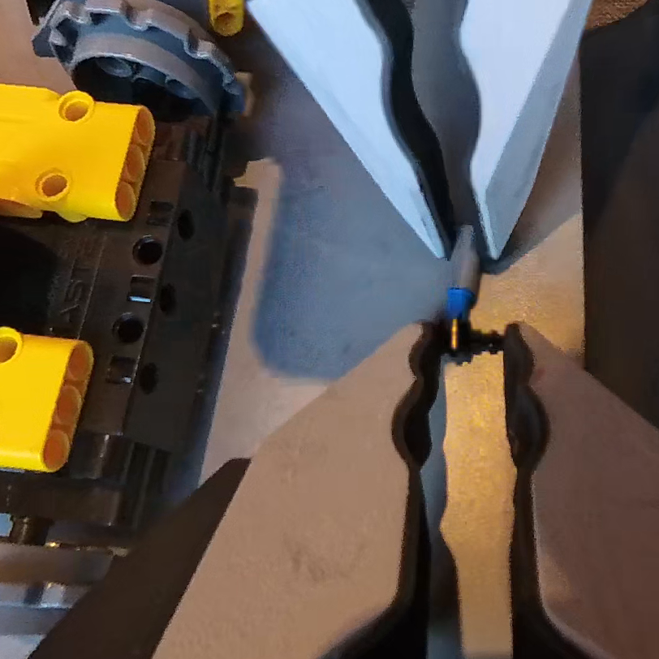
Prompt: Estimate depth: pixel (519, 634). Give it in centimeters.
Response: 7.0

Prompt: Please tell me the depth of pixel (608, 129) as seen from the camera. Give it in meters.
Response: 0.270

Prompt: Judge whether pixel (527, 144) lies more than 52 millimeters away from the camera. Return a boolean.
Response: True

